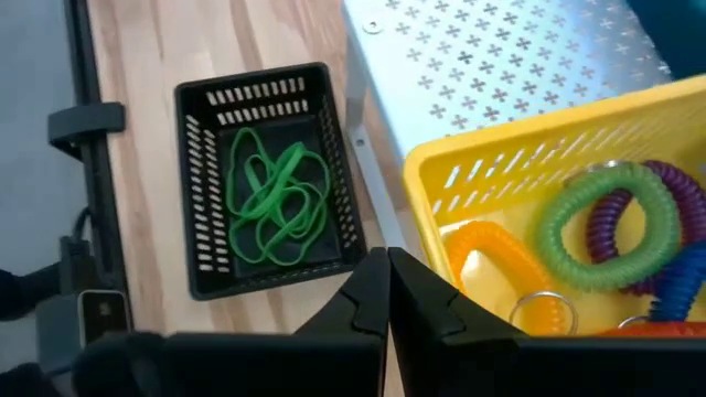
Operator: How far back from the lens is the spot at <67, 130>, in millimeters?
Robot: 295
Operator: Distance of the spot at <103, 196> from the lens, in millimeters?
Robot: 291
Operator: From where this photo was taken, how far away is the spot at <257, 234>, in millimeters?
Robot: 277
Operator: What is the depth separation between the spot at <609, 87> and the spot at <154, 304>, the farther of the two, in millimeters?
Robot: 95
Operator: Is the spot at <221, 282> more distant from the camera than 100 mm? (Y/N)
Robot: Y
Operator: How far does the camera sit from the spot at <164, 206>, in millimeters?
Robot: 289
